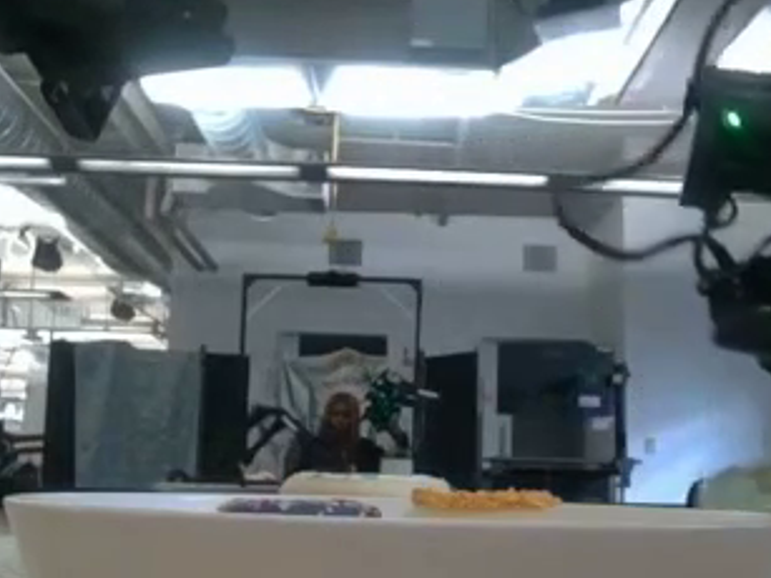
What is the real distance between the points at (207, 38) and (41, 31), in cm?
7.4
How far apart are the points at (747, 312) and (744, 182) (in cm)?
8.5
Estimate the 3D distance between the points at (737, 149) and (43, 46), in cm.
34.1
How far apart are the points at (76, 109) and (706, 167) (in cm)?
32.4
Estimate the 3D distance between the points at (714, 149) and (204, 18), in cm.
26.9
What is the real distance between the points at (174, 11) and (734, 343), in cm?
29.7
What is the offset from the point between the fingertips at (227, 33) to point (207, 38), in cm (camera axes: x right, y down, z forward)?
-1.0, -0.2, 0.8
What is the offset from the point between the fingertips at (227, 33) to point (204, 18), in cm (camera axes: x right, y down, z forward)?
-0.6, 0.0, -1.4
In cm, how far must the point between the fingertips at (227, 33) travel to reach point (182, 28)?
2.0
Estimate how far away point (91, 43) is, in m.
0.348
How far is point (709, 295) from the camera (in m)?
0.475
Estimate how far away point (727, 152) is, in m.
0.434
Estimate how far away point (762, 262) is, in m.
0.463
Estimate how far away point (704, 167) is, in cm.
44.2
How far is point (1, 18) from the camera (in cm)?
34.3
